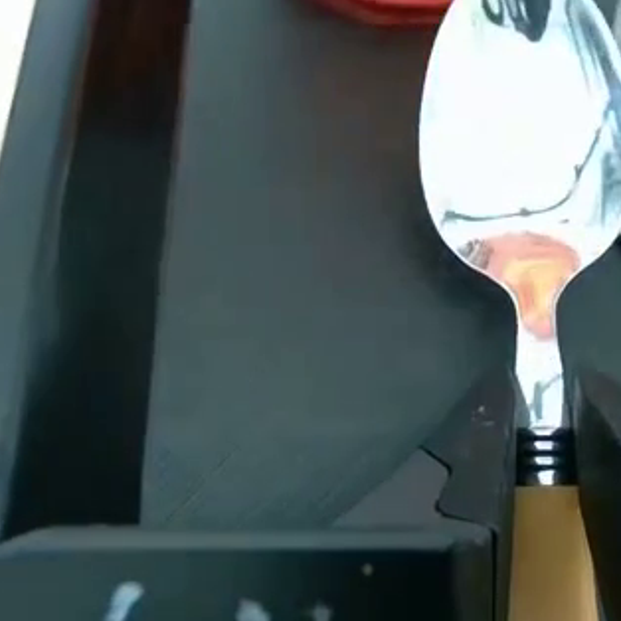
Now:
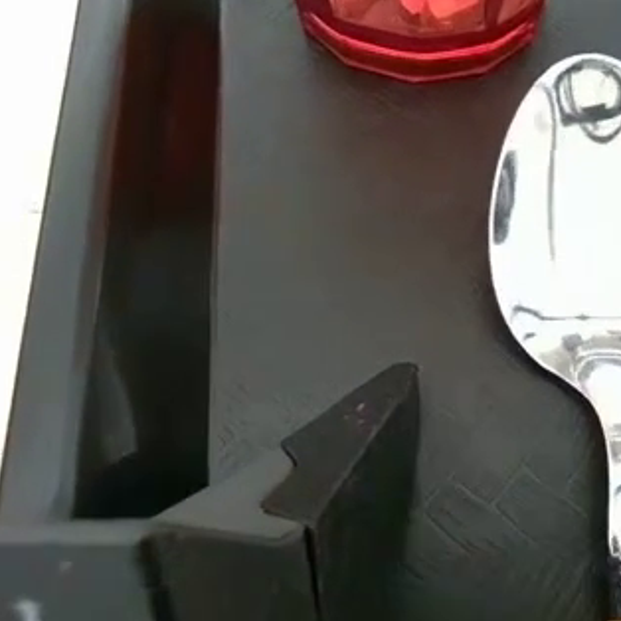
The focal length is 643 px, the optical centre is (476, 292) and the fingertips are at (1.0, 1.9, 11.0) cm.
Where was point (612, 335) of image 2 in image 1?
[531, 237]
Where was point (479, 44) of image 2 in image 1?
out of view
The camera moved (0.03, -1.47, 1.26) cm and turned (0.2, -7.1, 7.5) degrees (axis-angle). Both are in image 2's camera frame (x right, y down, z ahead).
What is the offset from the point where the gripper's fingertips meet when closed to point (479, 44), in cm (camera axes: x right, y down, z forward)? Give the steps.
Same point in image 1: out of view, so can't triangulate
Depth by eye ≈ 14.4 cm
Right of the camera = (x − centre x) × depth / focal length = (479 − 476) × 14.4 / 643 = 0.1 cm
Down from the camera = (y − centre y) × depth / focal length = (44 − 292) × 14.4 / 643 = -5.6 cm
Offset = (right, down, depth) − fingertips = (0.1, -5.6, 14.4) − (1.0, 1.9, 11.0) = (-0.9, -7.5, 3.4) cm
Would the fingertips close on that exact spot? no
